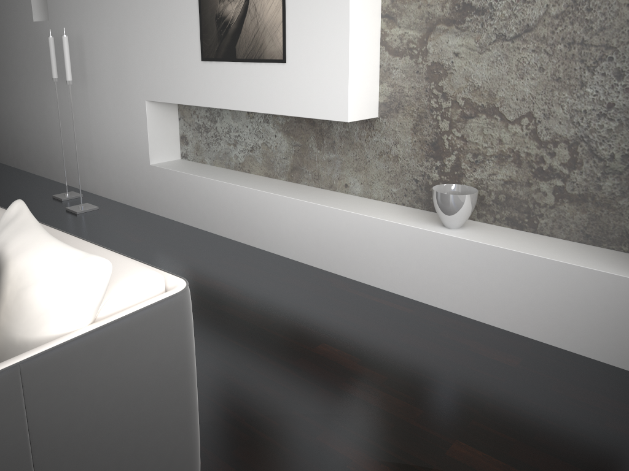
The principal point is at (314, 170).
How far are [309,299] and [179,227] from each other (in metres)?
1.46

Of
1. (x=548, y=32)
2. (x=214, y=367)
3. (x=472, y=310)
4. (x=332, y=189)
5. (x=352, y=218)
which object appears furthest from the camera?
(x=332, y=189)

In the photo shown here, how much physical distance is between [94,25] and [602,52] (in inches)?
143

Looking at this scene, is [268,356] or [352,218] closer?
[268,356]

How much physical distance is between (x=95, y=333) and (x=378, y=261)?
187 cm

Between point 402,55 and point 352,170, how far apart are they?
29.3 inches

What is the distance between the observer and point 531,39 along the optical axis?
2.44m

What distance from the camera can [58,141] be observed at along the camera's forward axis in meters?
5.01

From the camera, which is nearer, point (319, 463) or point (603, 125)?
point (319, 463)

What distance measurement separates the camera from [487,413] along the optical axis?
6.23 feet

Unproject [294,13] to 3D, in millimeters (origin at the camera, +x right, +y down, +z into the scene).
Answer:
(-108, -853, 2936)

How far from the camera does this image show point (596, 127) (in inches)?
91.6

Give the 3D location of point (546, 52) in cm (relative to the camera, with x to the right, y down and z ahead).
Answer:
(103, -53, 240)

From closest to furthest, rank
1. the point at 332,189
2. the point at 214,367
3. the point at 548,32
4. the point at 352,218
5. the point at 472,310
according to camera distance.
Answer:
the point at 214,367
the point at 548,32
the point at 472,310
the point at 352,218
the point at 332,189

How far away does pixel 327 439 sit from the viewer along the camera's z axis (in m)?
1.77

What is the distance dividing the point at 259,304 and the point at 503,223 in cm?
127

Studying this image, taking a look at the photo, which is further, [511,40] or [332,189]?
[332,189]

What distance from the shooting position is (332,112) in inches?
114

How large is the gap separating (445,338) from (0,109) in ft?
17.6

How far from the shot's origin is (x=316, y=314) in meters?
2.60

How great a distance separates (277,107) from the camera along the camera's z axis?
3.14 m

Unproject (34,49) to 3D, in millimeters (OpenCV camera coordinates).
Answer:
(-2590, -1119, 5006)

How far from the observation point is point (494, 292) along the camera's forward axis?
2.46m
